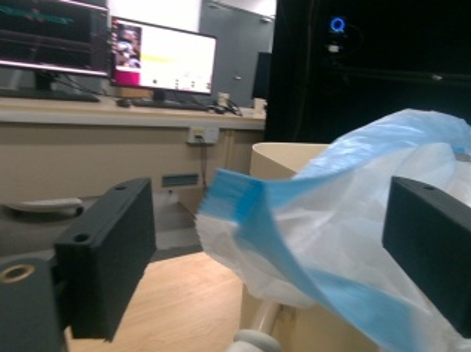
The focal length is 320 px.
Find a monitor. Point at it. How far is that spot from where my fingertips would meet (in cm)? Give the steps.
Where the fingertips would meet: pixel (264, 199), depth ~ 11.4 cm
Monitor: pixel (162, 55), depth ~ 179.0 cm
Ahead = object depth - fingertip depth = 179.0 - 11.4 = 167.6 cm
Right of the fingertips ~ -42.3 cm
Down from the fingertips ~ -68.7 cm
Distance = sqrt(ahead**2 + right**2 + down**2) = sqrt(167.6**2 + (-42.3)**2 + (-68.7)**2) = 186.0 cm
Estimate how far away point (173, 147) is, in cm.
163.1
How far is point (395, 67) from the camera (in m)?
1.315
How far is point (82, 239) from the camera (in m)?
0.068
